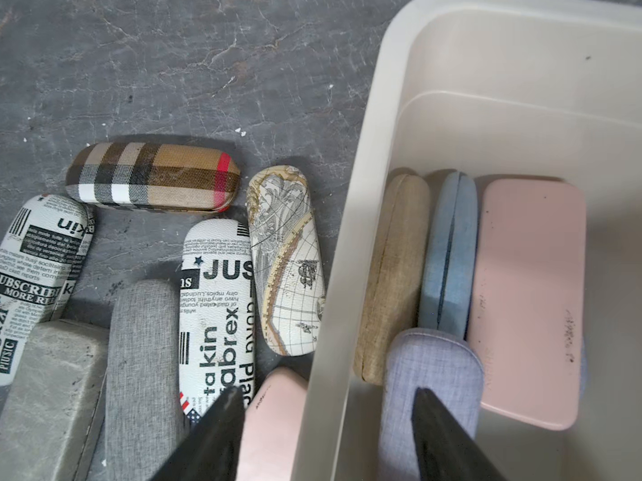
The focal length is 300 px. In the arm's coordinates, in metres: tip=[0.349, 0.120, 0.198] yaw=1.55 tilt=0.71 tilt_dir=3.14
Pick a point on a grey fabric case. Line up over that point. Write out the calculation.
Grey fabric case: pixel (44, 440)
Where the gripper would land: (334, 389)
Error right in the picture ≈ -0.226 m
Error up in the picture ≈ -0.067 m
Picture right, in the arm's axes = (cos(yaw), sin(yaw)) = (cos(1.55), sin(1.55)) = (0.021, 1.000)
Picture up, in the arm's axes = (-sin(yaw), cos(yaw)) = (-1.000, 0.021)
Move = error right × picture right + error up × picture up = -0.226 × (0.021, 1.000) + (-0.067) × (-1.000, 0.021) = (0.062, -0.227) m
Goal = tip + move = (0.349, 0.120) + (0.062, -0.227) = (0.411, -0.107) m
Length of the move = √(0.062² + (-0.227)²) = 0.235 m
Lined up before moving (within 0.02 m)? 0.235 ≥ 0.02, so no
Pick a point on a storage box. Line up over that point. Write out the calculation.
Storage box: pixel (622, 100)
Where the gripper would land: (334, 389)
Error right in the picture ≈ 0.151 m
Error up in the picture ≈ 0.127 m
Picture right, in the arm's axes = (cos(yaw), sin(yaw)) = (cos(1.55), sin(1.55)) = (0.021, 1.000)
Picture up, in the arm's axes = (-sin(yaw), cos(yaw)) = (-1.000, 0.021)
Move = error right × picture right + error up × picture up = 0.151 × (0.021, 1.000) + 0.127 × (-1.000, 0.021) = (-0.124, 0.154) m
Goal = tip + move = (0.349, 0.120) + (-0.124, 0.154) = (0.225, 0.274) m
Length of the move = √((-0.124)² + 0.154²) = 0.198 m
Lined up before moving (within 0.02 m)? 0.198 ≥ 0.02, so no
